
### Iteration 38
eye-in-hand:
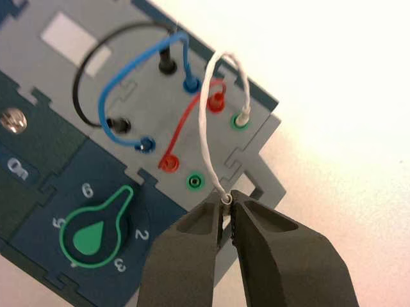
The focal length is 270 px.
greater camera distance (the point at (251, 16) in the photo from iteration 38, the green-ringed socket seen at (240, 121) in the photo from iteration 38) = The point at (251, 16) in the photo from iteration 38.

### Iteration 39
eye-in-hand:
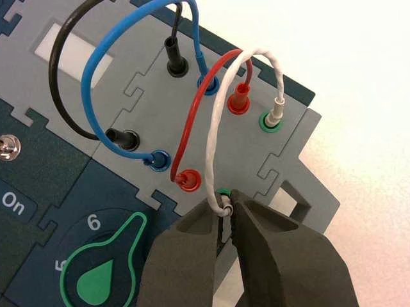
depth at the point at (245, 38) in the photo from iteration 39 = 0.266 m.

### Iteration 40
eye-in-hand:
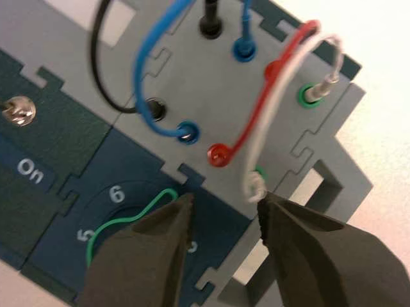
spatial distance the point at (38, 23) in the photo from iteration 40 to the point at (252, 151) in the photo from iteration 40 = 0.142 m.
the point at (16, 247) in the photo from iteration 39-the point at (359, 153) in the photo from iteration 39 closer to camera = The point at (16, 247) in the photo from iteration 39.
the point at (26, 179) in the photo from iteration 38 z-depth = 0.202 m.
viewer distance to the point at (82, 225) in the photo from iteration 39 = 0.168 m.
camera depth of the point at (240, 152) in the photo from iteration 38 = 0.208 m.
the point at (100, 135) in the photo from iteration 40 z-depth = 0.159 m.
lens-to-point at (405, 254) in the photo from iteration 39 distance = 0.240 m.
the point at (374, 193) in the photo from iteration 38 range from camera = 0.302 m.
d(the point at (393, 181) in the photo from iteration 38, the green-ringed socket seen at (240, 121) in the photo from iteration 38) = 0.217 m.
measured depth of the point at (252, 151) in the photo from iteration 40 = 0.156 m.
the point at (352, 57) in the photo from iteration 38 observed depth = 0.300 m.
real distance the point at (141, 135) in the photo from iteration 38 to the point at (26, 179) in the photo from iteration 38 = 0.091 m.
